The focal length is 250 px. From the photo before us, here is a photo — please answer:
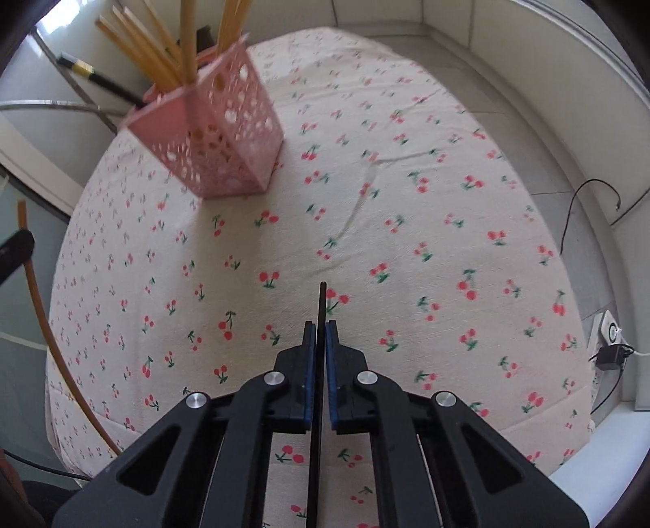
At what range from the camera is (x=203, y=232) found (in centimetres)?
18.1

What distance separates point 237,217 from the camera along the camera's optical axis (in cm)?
17.8

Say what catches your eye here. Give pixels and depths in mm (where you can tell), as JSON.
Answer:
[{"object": "black chopstick", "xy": [319, 406]}, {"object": "holder", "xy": [219, 138], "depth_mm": 127}]

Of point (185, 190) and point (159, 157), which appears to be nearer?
point (159, 157)

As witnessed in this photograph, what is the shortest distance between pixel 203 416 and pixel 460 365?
0.127m

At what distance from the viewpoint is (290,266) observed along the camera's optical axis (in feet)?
0.511

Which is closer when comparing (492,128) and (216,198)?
(216,198)

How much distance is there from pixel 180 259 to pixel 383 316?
15.7cm

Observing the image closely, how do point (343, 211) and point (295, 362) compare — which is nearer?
point (295, 362)

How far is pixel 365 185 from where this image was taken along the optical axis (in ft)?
0.542

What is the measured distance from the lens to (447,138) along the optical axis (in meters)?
0.168

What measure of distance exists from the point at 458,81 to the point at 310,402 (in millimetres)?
941

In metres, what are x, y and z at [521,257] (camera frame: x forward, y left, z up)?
(0.126, -0.132, 0.007)

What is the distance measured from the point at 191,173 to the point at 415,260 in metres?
0.167

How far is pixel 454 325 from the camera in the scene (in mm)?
125

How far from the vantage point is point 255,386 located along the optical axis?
74mm

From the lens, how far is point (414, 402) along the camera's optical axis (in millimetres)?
72

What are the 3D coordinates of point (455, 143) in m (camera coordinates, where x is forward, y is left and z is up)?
(0.165, -0.110, 0.102)
